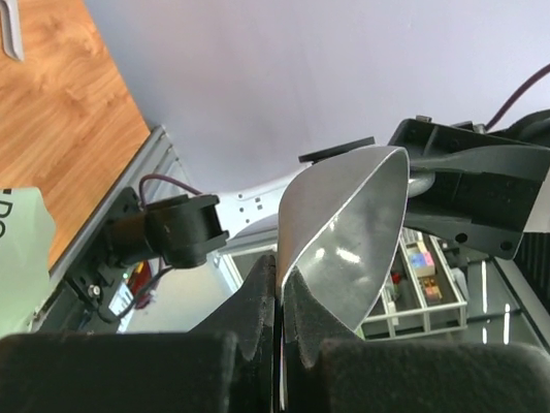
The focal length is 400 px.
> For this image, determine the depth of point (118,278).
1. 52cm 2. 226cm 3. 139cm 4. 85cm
1
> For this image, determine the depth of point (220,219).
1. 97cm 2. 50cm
2
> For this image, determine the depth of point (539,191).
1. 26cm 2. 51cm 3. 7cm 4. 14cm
1
